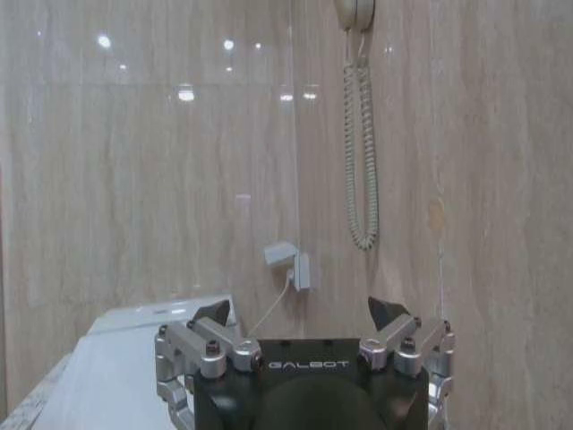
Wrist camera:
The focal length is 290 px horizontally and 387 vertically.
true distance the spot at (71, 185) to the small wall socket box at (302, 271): 0.866 meters.
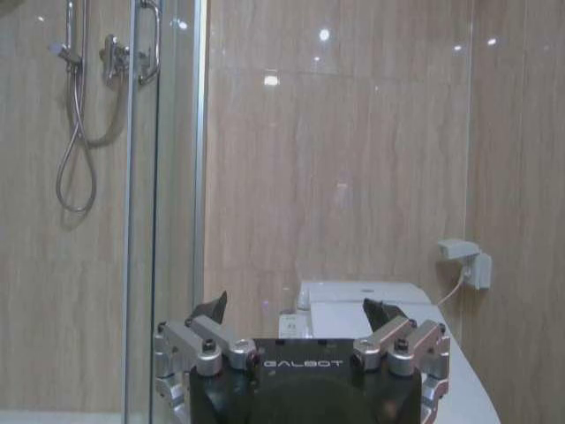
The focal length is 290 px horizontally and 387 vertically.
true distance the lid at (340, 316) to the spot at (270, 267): 0.400 meters.
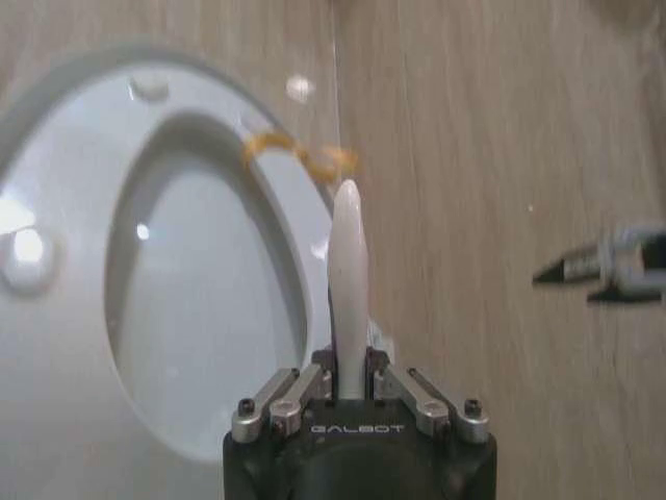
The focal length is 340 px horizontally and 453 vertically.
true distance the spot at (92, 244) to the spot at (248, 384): 0.191 meters.
